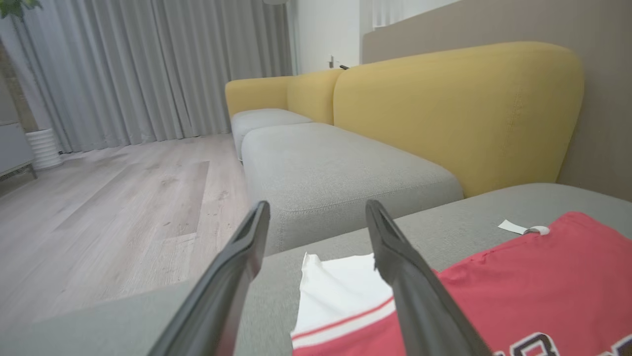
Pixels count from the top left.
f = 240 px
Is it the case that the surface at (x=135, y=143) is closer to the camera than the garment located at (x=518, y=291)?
No

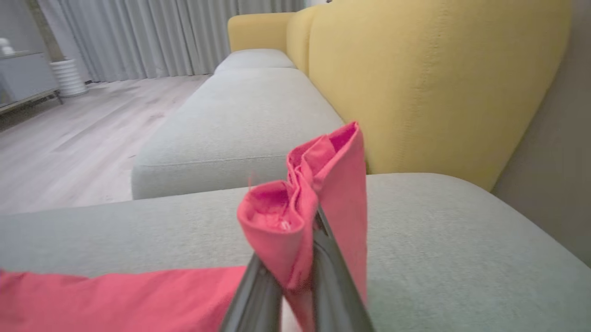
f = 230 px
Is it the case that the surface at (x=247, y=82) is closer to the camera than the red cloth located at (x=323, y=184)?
No

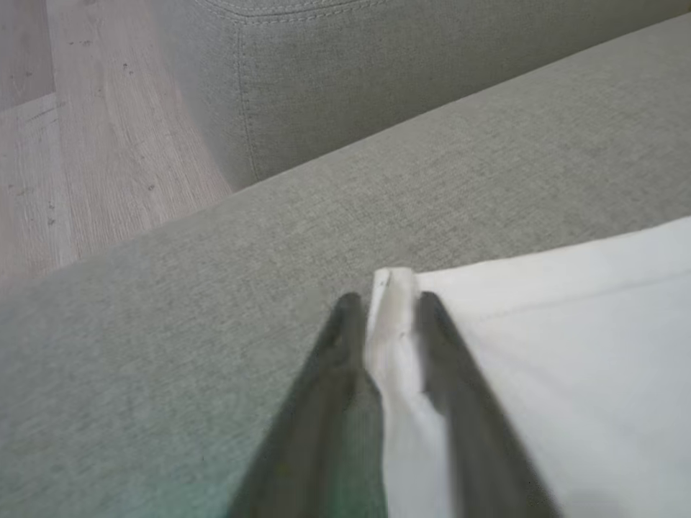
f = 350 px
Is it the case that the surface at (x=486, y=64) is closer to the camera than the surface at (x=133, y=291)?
No

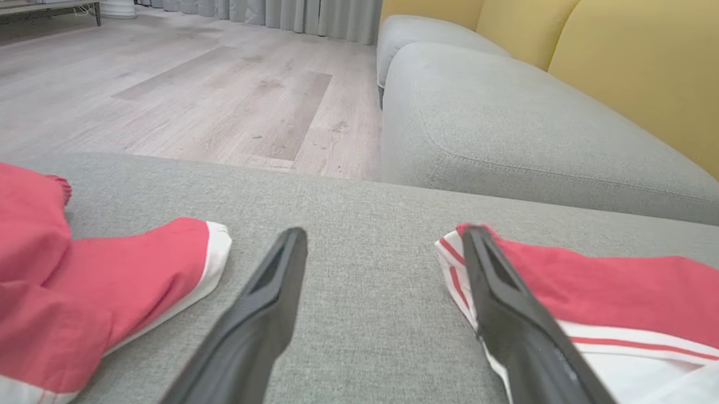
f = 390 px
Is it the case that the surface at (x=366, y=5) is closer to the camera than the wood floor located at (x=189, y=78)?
No

